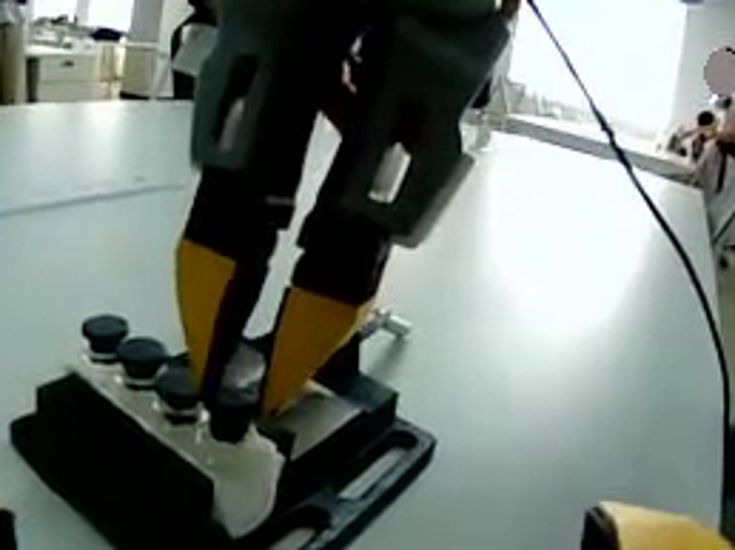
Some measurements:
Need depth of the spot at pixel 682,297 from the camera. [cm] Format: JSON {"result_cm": 61.5}
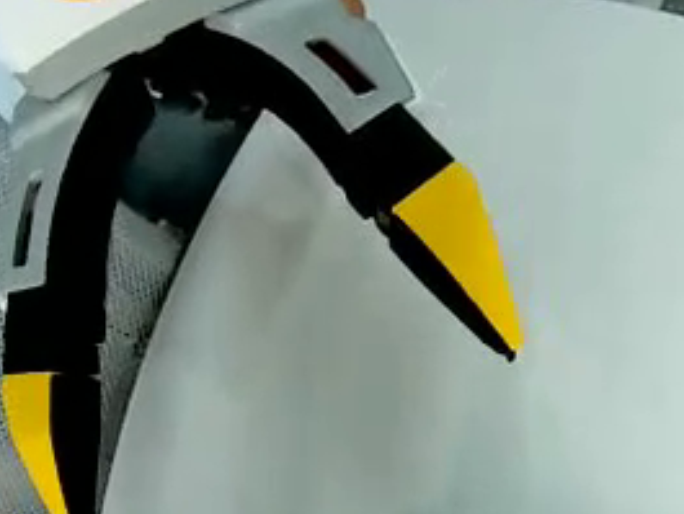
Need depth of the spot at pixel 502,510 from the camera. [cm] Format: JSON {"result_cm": 18.4}
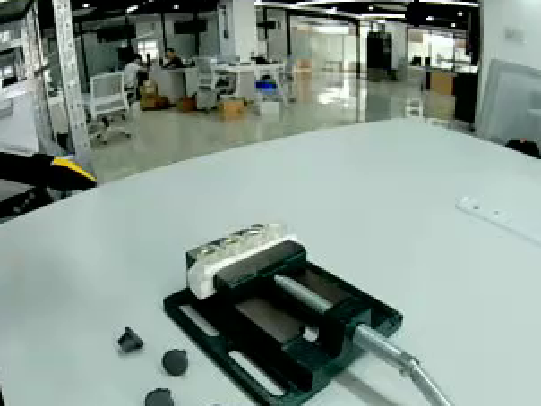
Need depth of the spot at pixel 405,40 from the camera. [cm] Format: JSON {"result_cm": 563.3}
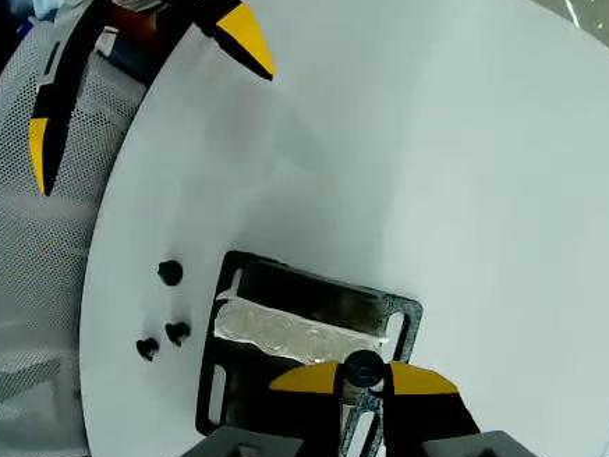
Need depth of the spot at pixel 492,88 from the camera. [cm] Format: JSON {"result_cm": 18.9}
